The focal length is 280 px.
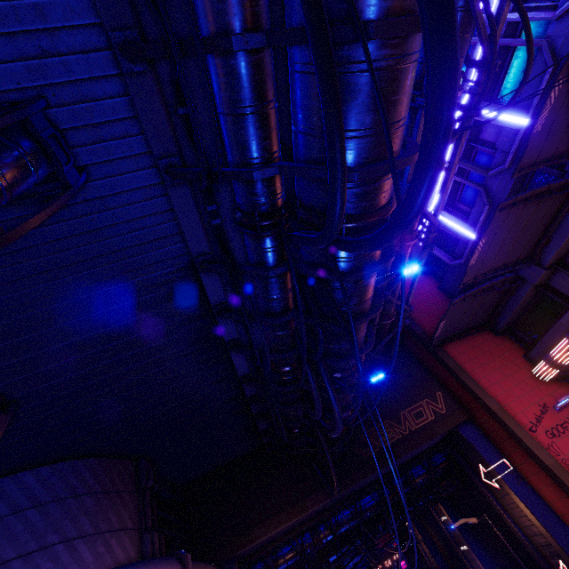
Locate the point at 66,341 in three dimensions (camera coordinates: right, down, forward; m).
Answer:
(-4.86, 1.28, 6.33)

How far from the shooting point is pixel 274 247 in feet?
17.7

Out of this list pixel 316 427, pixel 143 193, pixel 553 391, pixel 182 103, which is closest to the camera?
pixel 182 103

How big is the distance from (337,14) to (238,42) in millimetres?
1102

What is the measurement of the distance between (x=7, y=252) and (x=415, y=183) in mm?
6276

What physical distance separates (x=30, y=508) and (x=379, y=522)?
16.4 meters

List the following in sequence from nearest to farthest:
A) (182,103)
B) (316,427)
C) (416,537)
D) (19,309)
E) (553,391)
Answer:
(182,103) < (19,309) < (316,427) < (553,391) < (416,537)

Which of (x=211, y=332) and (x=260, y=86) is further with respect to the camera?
(x=211, y=332)

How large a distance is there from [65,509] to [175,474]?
5.76 meters

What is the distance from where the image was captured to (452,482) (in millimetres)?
16922

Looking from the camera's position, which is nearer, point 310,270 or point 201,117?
point 201,117

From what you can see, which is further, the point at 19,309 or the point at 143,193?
the point at 19,309

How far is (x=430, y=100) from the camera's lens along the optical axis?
1.93 m

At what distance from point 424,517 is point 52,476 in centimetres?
2920

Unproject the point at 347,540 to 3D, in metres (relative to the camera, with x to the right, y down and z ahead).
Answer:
(3.41, 13.95, 15.48)

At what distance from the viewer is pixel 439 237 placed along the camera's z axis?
18516mm

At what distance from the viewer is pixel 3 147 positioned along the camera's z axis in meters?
3.19

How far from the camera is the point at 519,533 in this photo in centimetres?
1355

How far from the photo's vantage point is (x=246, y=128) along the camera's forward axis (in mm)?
3955

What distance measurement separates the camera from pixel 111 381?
25.1ft

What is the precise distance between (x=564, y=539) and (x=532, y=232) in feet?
42.1

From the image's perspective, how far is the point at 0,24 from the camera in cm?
334

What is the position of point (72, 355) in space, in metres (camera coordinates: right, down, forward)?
(-4.93, 1.64, 6.62)
